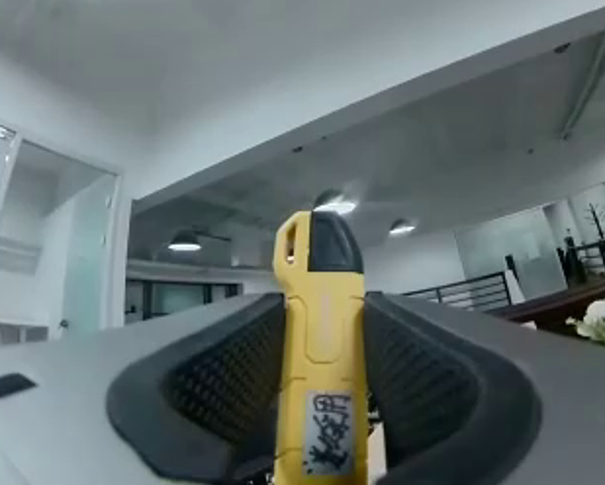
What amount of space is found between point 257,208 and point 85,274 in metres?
4.574

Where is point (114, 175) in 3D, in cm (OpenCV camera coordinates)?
(-173.3, -52.8, 244.5)

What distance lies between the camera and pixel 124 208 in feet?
8.114

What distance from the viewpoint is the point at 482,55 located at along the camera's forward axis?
43.22 inches

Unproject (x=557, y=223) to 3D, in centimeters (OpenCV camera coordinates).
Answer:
(627.9, -6.2, 603.8)

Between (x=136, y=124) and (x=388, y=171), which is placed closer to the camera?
(x=136, y=124)

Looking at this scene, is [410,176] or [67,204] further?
[410,176]

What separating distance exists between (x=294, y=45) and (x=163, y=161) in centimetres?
153.3

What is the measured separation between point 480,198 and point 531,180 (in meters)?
1.214

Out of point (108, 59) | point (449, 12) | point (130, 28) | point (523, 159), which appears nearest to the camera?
point (449, 12)

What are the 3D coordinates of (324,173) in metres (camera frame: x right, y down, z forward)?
(0.406, -1.299, 5.494)

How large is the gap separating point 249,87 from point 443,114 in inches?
132.12

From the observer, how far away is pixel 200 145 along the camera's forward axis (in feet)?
7.134

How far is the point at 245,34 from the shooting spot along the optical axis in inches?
83.72

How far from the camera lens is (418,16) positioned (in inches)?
49.95

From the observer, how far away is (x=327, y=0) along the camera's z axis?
1.659 meters

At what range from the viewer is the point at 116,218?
2395 mm

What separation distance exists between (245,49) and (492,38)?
6.196 ft

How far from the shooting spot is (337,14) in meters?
1.595

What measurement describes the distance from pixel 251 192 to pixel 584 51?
6.364 metres

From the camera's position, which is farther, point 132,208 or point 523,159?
point 523,159

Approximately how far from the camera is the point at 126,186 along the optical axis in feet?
8.206

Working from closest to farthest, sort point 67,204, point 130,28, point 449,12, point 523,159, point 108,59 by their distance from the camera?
point 449,12, point 130,28, point 108,59, point 67,204, point 523,159
